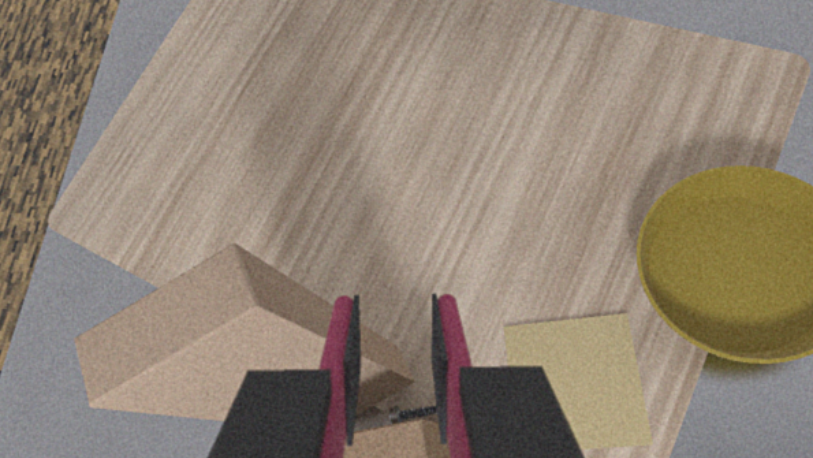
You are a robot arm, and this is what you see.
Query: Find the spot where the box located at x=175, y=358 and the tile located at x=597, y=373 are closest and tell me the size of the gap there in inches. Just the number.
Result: 2
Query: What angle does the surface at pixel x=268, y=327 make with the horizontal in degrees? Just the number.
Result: 90
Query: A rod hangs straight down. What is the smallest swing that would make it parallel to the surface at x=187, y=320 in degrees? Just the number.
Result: 90
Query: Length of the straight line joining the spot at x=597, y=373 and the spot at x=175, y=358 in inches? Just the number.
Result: 8
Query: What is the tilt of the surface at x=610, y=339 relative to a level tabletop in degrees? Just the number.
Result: 0
